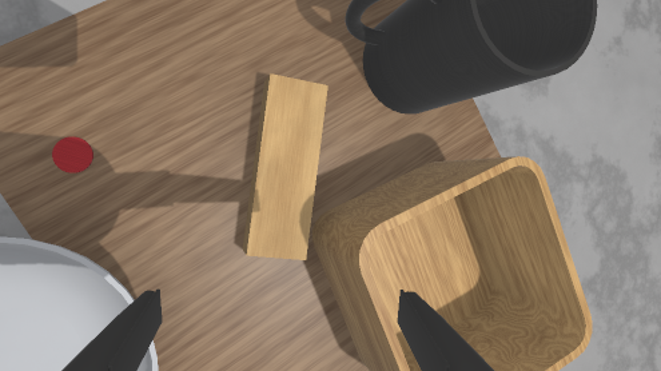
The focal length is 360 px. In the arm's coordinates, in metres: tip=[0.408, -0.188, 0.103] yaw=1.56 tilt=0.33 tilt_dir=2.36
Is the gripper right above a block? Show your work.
Block: pixel (285, 168)
Going straight down, the gripper lands at: (238, 242)
Error right in the image ≈ 0.028 m
Error up in the image ≈ 0.052 m
Image right, in the arm's axes = (cos(yaw), sin(yaw)) = (cos(1.56), sin(1.56)) = (0.011, 1.000)
Image up, in the arm's axes = (-sin(yaw), cos(yaw)) = (-1.000, 0.011)
Move = error right × image right + error up × image up = 0.028 × (0.011, 1.000) + 0.052 × (-1.000, 0.011) = (-0.052, 0.029) m
Target = tip + move = (0.408, -0.188) + (-0.052, 0.029) = (0.356, -0.159) m
Distance to move = √((-0.052)² + 0.029²) = 0.060 m
Lined up (within 0.02 m)? 0.060 ≥ 0.02, so no
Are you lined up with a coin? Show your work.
Coin: pixel (72, 155)
Going straight down, the gripper lands at: (238, 242)
Error right in the image ≈ -0.106 m
Error up in the image ≈ 0.059 m
Image right, in the arm's axes = (cos(yaw), sin(yaw)) = (cos(1.56), sin(1.56)) = (0.011, 1.000)
Image up, in the arm's axes = (-sin(yaw), cos(yaw)) = (-1.000, 0.011)
Move = error right × image right + error up × image up = -0.106 × (0.011, 1.000) + 0.059 × (-1.000, 0.011) = (-0.060, -0.105) m
Target = tip + move = (0.408, -0.188) + (-0.060, -0.105) = (0.348, -0.293) m
Distance to move = √((-0.060)² + (-0.105)²) = 0.121 m
Lined up (within 0.02 m)? 0.121 ≥ 0.02, so no
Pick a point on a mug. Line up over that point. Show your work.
Mug: pixel (449, 35)
Going straight down, the gripper lands at: (238, 242)
Error right in the image ≈ 0.098 m
Error up in the image ≈ 0.121 m
Image right, in the arm's axes = (cos(yaw), sin(yaw)) = (cos(1.56), sin(1.56)) = (0.011, 1.000)
Image up, in the arm's axes = (-sin(yaw), cos(yaw)) = (-1.000, 0.011)
Move = error right × image right + error up × image up = 0.098 × (0.011, 1.000) + 0.121 × (-1.000, 0.011) = (-0.120, 0.099) m
Target = tip + move = (0.408, -0.188) + (-0.120, 0.099) = (0.288, -0.089) m
Distance to move = √((-0.120)² + 0.099²) = 0.156 m
Lined up already (within 0.02 m)? 0.156 ≥ 0.02, so no
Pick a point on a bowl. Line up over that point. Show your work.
Bowl: pixel (8, 354)
Going straight down, the gripper lands at: (238, 242)
Error right in the image ≈ -0.139 m
Error up in the image ≈ -0.063 m
Image right, in the arm's axes = (cos(yaw), sin(yaw)) = (cos(1.56), sin(1.56)) = (0.011, 1.000)
Image up, in the arm's axes = (-sin(yaw), cos(yaw)) = (-1.000, 0.011)
Move = error right × image right + error up × image up = -0.139 × (0.011, 1.000) + (-0.063) × (-1.000, 0.011) = (0.061, -0.140) m
Target = tip + move = (0.408, -0.188) + (0.061, -0.140) = (0.469, -0.328) m
Distance to move = √(0.061² + (-0.140)²) = 0.153 m
Lined up already (within 0.02 m)? 0.153 ≥ 0.02, so no
